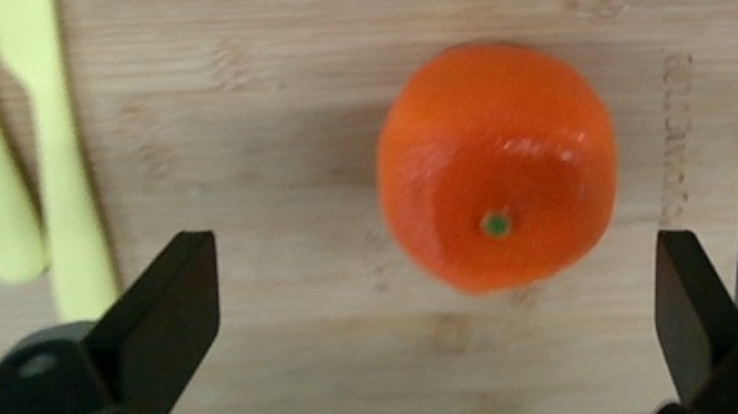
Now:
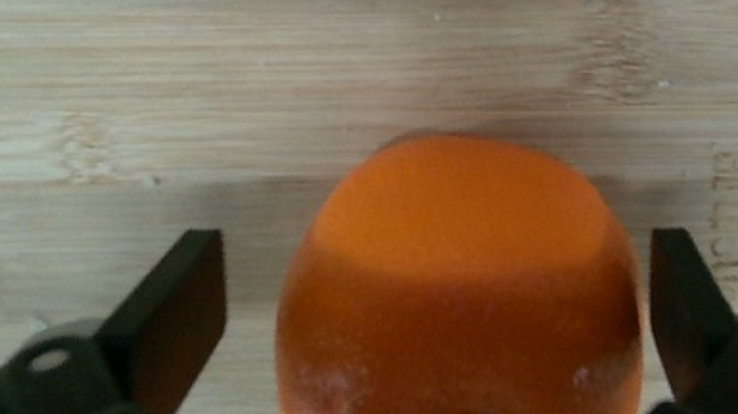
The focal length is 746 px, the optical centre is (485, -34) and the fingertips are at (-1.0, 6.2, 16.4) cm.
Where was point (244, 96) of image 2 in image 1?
[340, 25]
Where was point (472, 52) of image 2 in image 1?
out of view
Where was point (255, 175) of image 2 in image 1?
[349, 80]
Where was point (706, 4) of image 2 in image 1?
out of view
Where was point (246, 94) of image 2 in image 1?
[342, 24]
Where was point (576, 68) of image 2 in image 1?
out of view
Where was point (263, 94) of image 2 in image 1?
[353, 23]
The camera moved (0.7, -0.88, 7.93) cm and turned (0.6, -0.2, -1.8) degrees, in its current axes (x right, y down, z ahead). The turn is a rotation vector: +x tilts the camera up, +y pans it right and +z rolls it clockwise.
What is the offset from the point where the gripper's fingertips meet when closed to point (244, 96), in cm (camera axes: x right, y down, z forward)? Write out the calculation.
Match in image 1: (340, 25)
Lens distortion: small
Without the rotation = (340, 25) rotated by (-0.6, 0.2, 1.8) degrees = (341, 28)
Shift in x = 341 − 244 = 97 px
Pixels from centre = 341 − 485 = -144 px
Depth = (focal length × move right − pixels from centre × move ahead) ÷ shift = (746 × 0.7 − (-144) × 7.93) ÷ 97 = (522.2 − (-1141.92)) ÷ 97 = 1664.12 ÷ 97 = 17.2 cm
Right of the camera = (x − centre x) × depth ÷ focal length = (244 − 485) × 17.2 ÷ 746 = -5.6 cm
Down from the camera = (y − centre y) × depth ÷ focal length = (96 − (-34)) × 17.2 ÷ 746 = 3.0 cm
From the fingertips = (right, down, depth) − fingertips = (-5.6, 3.0, 17.2) − (-1.0, 6.2, 16.4) = (-4.6, -3.2, 0.8) cm
If I closed now, would that point be between the fingertips? no
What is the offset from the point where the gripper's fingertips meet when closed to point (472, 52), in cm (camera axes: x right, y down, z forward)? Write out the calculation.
Match in image 1: out of view, so can't triangulate
Estimated depth ≈ 16.8 cm
Right of the camera = (x − centre x) × depth ÷ focal length = (472 − 485) × 16.8 ÷ 746 = -0.3 cm
Down from the camera = (y − centre y) × depth ÷ focal length = (52 − (-34)) × 16.8 ÷ 746 = 1.9 cm
From the fingertips = (right, down, depth) − fingertips = (-0.3, 1.9, 16.8) − (-1.0, 6.2, 16.4) = (0.7, -4.3, 0.4) cm
If I closed now, would that point be between the fingertips? no
